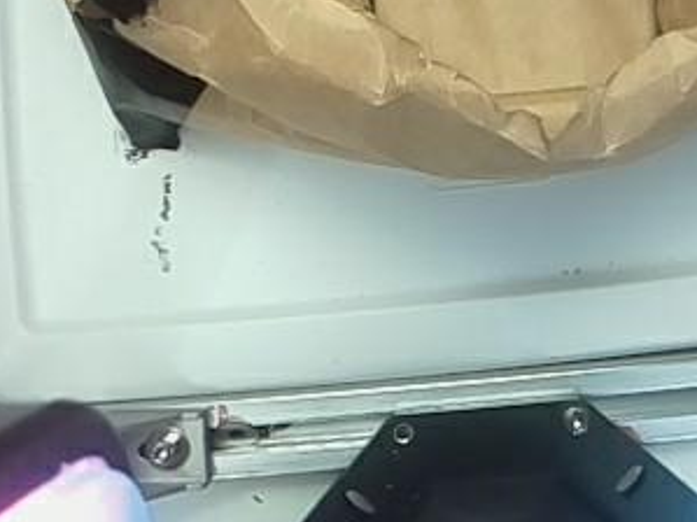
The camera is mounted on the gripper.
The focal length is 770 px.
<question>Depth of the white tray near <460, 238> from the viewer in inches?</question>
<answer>approximately 10.9 inches</answer>
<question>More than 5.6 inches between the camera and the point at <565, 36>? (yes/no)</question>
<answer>yes</answer>
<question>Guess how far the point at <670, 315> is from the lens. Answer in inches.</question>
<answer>approximately 10.7 inches</answer>
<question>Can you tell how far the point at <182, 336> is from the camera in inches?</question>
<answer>approximately 11.3 inches</answer>
